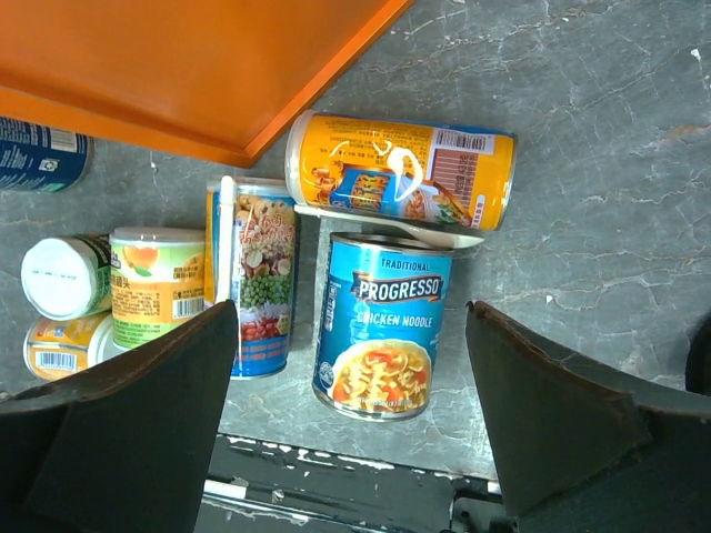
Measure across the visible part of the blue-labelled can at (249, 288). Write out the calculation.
Physical size ≈ 14.1 cm
Edges: (247, 378), (252, 178)
Apparent size = √((252 - 247)² + (378 - 178)²) = 200 px
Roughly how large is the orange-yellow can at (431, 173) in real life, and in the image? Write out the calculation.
Physical size ≈ 14.1 cm
Edges: (286, 157), (511, 182)
Apparent size = √((511 - 286)² + (182 - 157)²) = 226 px
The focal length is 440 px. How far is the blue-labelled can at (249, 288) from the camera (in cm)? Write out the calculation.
Depth = focal length · physical size / apparent size = 440 · 14.1 / 200 = 31.0 cm
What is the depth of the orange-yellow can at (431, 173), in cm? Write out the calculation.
Depth = focal length · physical size / apparent size = 440 · 14.1 / 226 = 27.5 cm
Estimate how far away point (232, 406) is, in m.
0.387
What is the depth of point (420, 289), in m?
0.263
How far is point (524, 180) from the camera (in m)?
0.313
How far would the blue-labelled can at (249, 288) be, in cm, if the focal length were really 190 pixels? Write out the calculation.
Depth = focal length · physical size / apparent size = 190 · 14.1 / 200 = 13.4 cm
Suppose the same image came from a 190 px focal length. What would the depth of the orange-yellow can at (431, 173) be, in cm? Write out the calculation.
Depth = focal length · physical size / apparent size = 190 · 14.1 / 226 = 11.9 cm
